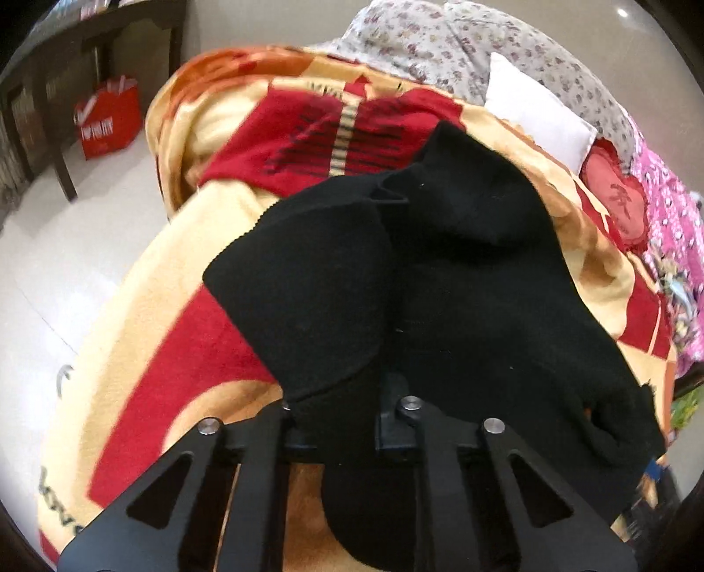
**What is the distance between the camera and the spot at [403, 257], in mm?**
Roughly 158 millimeters from the viewpoint.

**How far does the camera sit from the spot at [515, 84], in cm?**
Its depth is about 46.0 centimeters.

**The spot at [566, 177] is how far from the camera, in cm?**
Estimated at 29.7 centimeters.

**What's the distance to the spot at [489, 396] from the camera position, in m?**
0.128 meters.

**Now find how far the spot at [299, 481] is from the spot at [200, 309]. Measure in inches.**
approx 3.9 inches

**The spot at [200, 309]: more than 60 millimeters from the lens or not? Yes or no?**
Yes.

